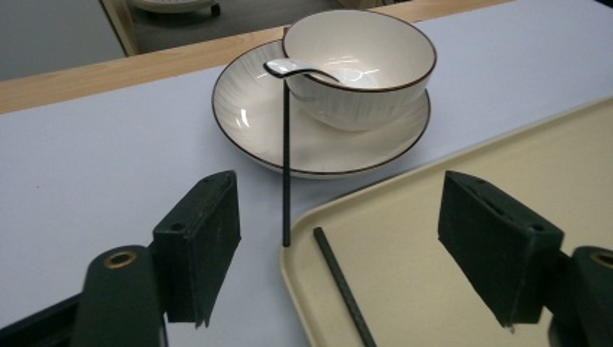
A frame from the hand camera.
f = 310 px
1. Please give distance of the point at x=120, y=300 from the point at x=398, y=127. [mm]
242 millimeters
2. Please give distance of the point at x=586, y=193 from the point at x=276, y=97. [mm]
264 millimeters
3. Please give distance of the point at x=584, y=19 from the point at x=545, y=262. [mm]
544 millimeters
4. Compute the depth of the point at x=276, y=97 in camera coordinates. [mm]
293 millimeters
5. How far back is the point at x=584, y=19 relative to the point at x=96, y=155, as seen by the camera (mm)?
176 millimeters
6. What's the depth of the point at x=586, y=193 in this frame (mm)?
241 millimeters
7. Need the farther of the point at x=545, y=262 and the point at x=398, y=127 from the camera.
The point at x=398, y=127
